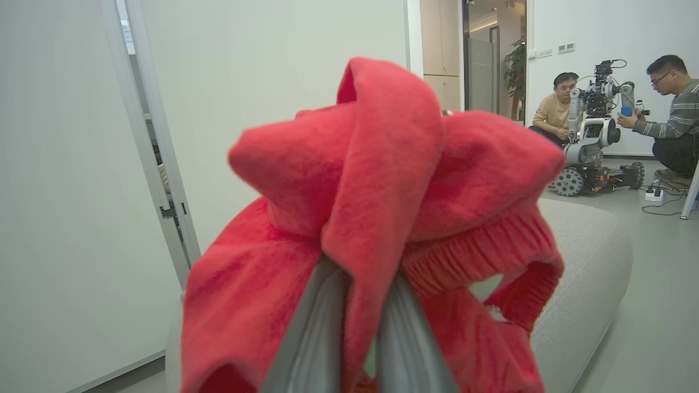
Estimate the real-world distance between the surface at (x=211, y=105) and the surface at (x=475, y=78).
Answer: 4.01 m.
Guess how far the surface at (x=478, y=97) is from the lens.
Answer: 3.93 m.
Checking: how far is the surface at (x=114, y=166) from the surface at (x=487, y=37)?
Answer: 4.63 m.
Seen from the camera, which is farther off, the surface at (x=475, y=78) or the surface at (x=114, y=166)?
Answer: The surface at (x=475, y=78).
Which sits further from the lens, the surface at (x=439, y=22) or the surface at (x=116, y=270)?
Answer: The surface at (x=439, y=22).
